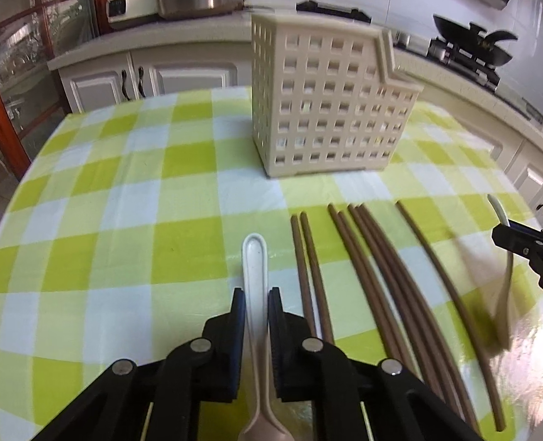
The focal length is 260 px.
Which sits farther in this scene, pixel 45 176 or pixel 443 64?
pixel 443 64

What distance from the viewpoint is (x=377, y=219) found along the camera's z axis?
0.221 m

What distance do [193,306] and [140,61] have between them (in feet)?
2.309

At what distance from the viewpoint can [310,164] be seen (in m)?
0.240

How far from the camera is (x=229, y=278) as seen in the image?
0.577 feet

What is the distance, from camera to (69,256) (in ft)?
0.564

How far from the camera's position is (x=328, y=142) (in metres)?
0.221

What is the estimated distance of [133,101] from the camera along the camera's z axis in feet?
1.183

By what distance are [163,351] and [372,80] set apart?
0.252 metres

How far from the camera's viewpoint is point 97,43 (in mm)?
499

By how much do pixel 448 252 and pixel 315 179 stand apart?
0.500 ft

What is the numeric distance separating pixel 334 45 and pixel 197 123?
0.211 metres

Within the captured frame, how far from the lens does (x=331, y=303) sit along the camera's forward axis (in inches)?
6.63

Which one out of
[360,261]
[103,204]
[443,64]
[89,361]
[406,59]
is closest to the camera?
[89,361]

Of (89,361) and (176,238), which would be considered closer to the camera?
(89,361)

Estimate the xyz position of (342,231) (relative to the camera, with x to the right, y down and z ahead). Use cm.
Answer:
(5.8, 0.8, 20.5)

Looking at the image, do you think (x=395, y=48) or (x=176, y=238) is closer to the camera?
(x=176, y=238)

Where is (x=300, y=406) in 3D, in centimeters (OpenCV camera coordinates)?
(1.9, 11.0, 12.3)

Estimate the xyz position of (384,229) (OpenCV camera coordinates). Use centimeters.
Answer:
(10.2, 0.7, 21.5)

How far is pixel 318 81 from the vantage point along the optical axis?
0.171 m

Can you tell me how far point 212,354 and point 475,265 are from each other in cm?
25.8

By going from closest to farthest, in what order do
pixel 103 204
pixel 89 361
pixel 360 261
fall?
pixel 89 361
pixel 360 261
pixel 103 204

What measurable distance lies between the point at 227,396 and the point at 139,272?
143mm
